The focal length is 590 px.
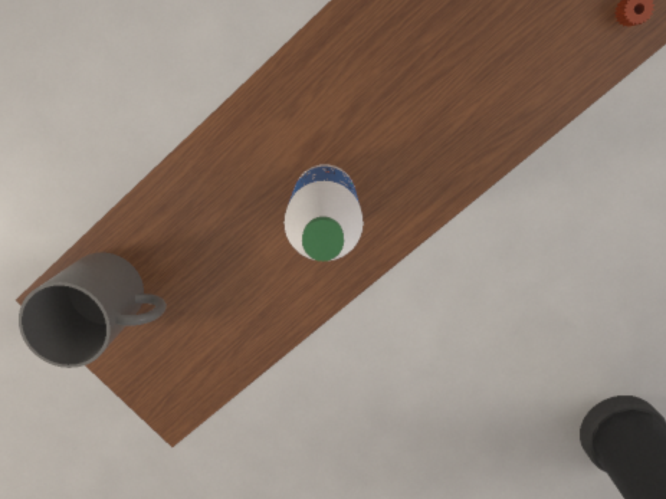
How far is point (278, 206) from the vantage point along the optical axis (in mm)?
606

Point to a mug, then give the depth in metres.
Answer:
(76, 318), 0.620 metres

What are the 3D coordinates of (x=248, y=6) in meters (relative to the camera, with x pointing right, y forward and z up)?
(-0.080, 0.559, 0.229)

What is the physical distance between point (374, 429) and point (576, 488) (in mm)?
247

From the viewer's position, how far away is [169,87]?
57.7 centimetres

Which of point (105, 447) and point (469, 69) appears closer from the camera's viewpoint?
point (469, 69)

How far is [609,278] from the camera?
2.066 ft

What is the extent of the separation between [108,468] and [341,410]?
0.925 feet

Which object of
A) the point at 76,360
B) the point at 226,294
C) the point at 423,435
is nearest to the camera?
the point at 76,360

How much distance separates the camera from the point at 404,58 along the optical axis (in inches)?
22.46

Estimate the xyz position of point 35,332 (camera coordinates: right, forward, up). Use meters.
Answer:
(-0.279, 0.548, -0.078)

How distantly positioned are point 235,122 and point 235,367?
26.4 cm

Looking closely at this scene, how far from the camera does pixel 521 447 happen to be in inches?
26.81

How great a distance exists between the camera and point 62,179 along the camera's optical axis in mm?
599

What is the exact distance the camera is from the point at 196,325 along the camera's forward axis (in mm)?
639

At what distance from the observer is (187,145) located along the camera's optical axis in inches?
23.22

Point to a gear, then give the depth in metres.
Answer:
(633,10), 0.544 metres

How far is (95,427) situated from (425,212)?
1.454ft

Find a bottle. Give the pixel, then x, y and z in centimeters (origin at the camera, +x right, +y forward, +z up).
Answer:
[324,209], at (-0.7, 44.1, 3.0)

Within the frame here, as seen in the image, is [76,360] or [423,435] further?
[423,435]
